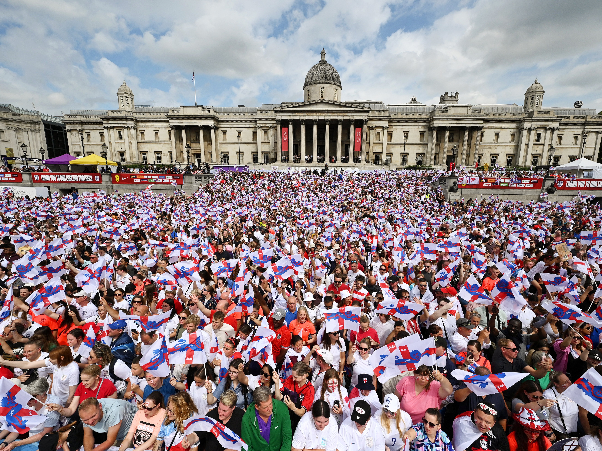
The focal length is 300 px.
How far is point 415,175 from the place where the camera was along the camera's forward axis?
1514 inches

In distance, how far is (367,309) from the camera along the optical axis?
6439 millimetres

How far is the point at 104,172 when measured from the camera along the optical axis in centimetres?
3334

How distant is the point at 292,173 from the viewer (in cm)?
3977

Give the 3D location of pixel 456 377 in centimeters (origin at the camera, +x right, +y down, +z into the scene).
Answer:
(185, 180, 348)

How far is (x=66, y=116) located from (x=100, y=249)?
79.5 m

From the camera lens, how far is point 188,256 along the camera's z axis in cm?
939

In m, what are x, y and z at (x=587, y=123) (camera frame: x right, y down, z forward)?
(58.14, -20.63, 58.65)

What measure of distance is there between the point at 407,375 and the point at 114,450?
12.4 ft

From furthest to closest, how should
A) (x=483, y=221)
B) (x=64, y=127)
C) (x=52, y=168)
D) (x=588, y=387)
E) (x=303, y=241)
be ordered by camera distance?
(x=64, y=127) > (x=52, y=168) > (x=483, y=221) > (x=303, y=241) > (x=588, y=387)

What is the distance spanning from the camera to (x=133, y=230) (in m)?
13.2

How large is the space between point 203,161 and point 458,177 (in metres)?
54.6

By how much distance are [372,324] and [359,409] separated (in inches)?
91.8

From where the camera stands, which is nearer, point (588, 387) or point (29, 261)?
point (588, 387)

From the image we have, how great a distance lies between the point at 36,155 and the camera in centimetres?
6421

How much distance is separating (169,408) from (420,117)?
67357mm

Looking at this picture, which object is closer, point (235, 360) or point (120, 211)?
point (235, 360)

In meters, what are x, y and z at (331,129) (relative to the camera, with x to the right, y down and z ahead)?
(6.65, -20.91, 64.50)

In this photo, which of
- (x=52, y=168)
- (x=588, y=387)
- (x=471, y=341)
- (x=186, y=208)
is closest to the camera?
(x=588, y=387)

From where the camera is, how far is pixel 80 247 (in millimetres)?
10848

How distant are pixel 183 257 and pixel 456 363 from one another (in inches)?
310

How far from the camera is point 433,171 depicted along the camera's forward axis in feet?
137
